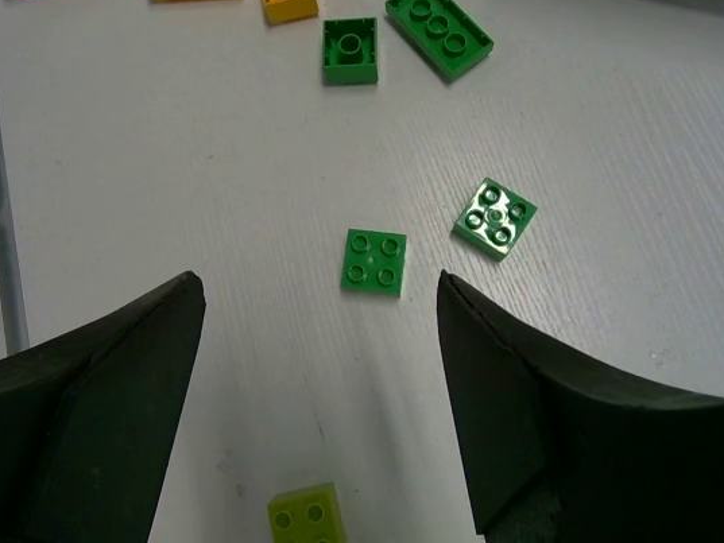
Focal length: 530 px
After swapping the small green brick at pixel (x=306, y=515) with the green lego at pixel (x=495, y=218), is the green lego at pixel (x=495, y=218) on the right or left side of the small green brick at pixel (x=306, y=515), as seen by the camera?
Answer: left
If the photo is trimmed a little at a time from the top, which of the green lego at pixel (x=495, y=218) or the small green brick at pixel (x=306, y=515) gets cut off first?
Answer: the green lego
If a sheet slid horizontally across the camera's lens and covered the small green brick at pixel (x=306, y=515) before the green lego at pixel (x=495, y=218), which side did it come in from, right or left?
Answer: left
